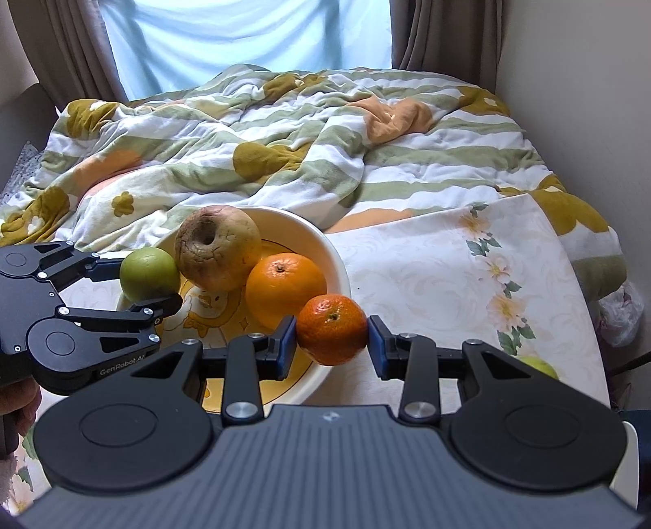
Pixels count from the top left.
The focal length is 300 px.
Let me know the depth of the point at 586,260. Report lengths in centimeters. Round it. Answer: 35 cm.
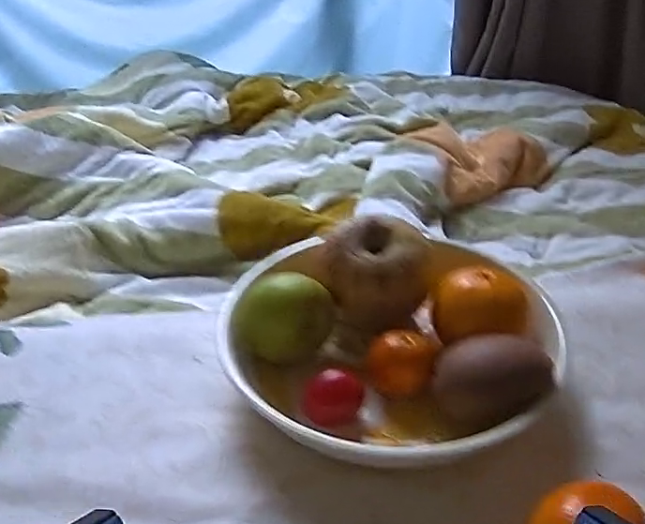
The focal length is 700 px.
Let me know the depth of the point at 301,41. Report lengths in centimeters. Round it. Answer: 157 cm.
